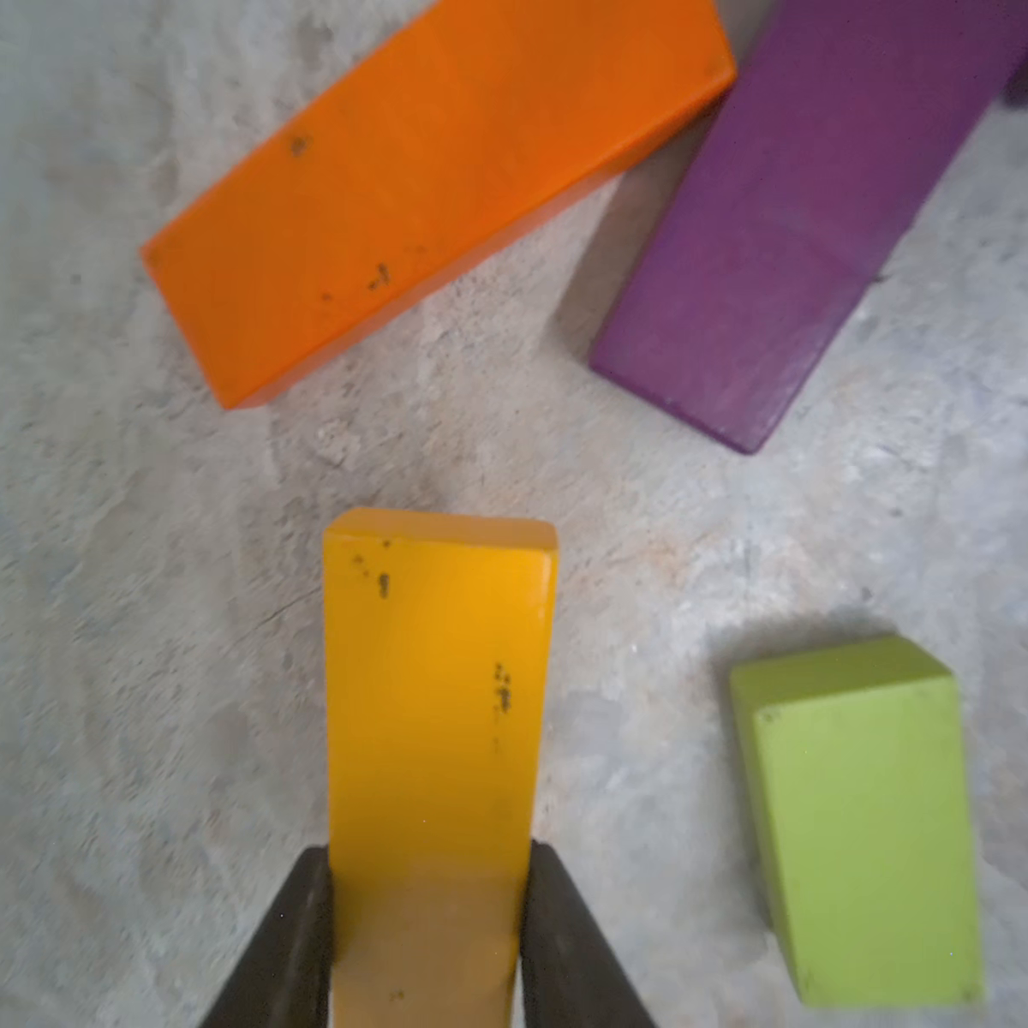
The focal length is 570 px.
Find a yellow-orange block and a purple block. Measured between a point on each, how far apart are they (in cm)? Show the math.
Yellow-orange block: pixel (437, 583), depth ≈ 6.8 cm
Purple block: pixel (865, 87), depth ≈ 7.1 cm
Gap across the image ≈ 7.8 cm
Depth gap = 7.1 − 6.8 = 0.3 cm
Distance = √(gap across the image² + depth gap²) = √(7.8² + 0.3²) = 7.8 cm
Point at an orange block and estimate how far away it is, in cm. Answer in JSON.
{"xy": [505, 101], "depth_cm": 8.0}
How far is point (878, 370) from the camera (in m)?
0.09
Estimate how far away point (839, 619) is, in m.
0.10
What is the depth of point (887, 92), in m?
0.07
